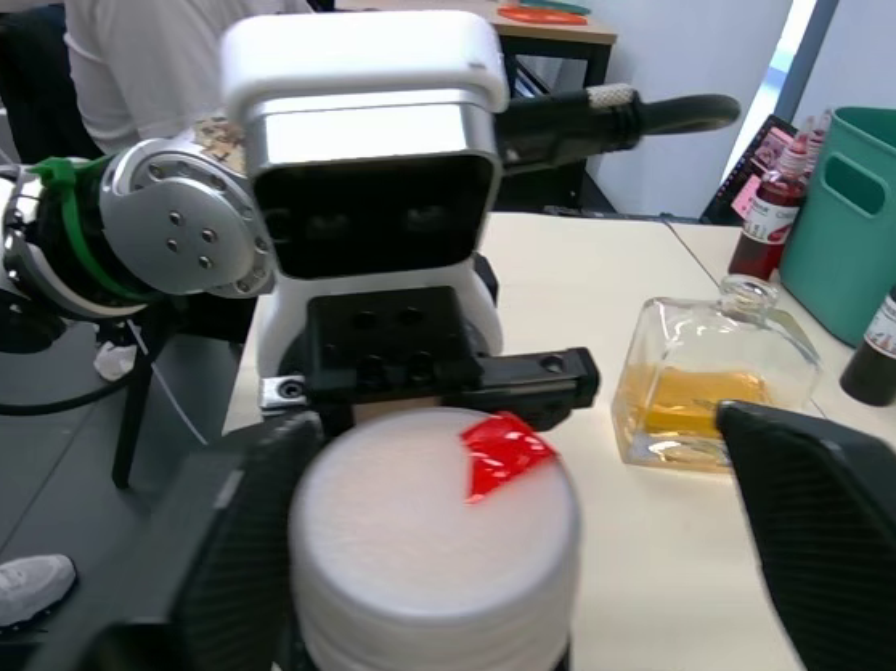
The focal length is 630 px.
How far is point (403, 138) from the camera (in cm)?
9.7
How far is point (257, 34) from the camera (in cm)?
9.6
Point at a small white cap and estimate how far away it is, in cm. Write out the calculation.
Pixel: (435, 597)
Opposite edges: (293, 565), (577, 565)
Span in the image = 577 - 293 = 284 px
Actual span ≈ 3.6 cm
Depth = focal length * actual span / span in the image = 630 * 3.6 / 284 = 8.0 cm
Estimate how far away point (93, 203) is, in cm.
22.8
